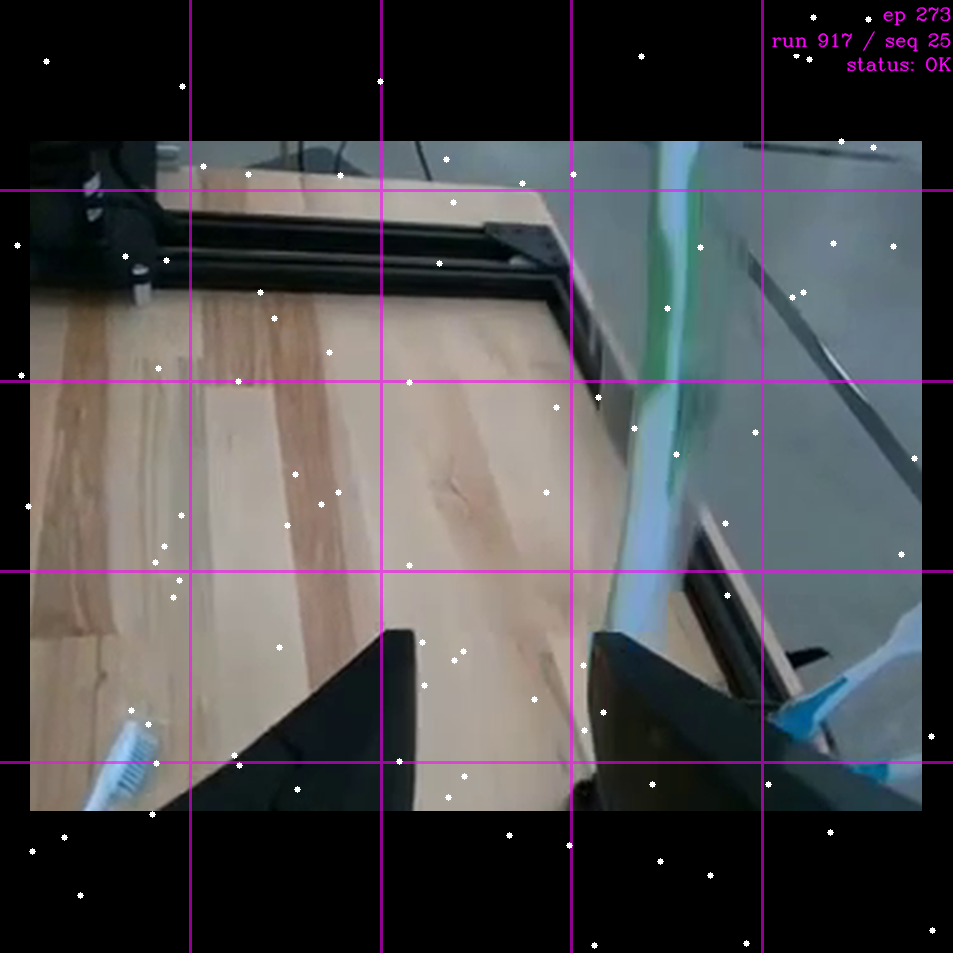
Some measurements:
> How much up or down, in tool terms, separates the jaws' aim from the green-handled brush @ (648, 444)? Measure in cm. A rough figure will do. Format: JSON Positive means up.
{"up_cm": 2}
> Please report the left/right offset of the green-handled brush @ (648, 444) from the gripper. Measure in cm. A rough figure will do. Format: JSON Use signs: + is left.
{"left_cm": -3}
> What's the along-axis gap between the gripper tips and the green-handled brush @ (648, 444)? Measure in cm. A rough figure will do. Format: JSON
{"result_cm": 4}
